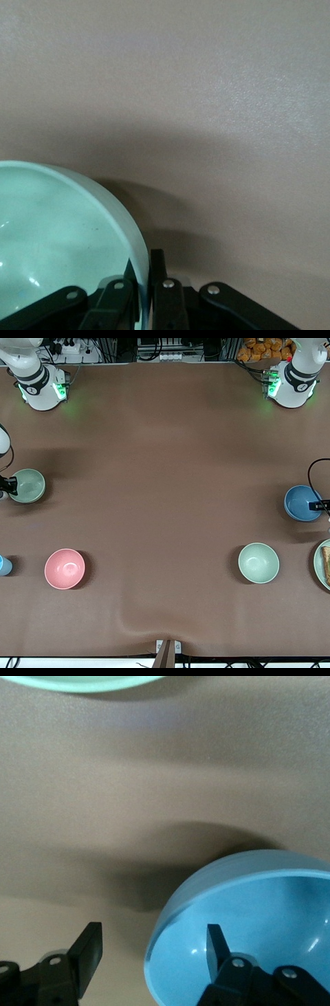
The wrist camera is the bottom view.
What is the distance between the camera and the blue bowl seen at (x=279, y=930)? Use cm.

~19.3 centimetres

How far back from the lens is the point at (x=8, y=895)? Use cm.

~19.3 centimetres

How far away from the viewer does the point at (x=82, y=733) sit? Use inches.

~5.5 inches

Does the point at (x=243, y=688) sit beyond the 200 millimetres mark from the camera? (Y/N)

N

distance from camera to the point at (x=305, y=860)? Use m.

~0.127 metres

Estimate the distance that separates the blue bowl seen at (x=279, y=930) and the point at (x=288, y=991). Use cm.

~10.8 centimetres

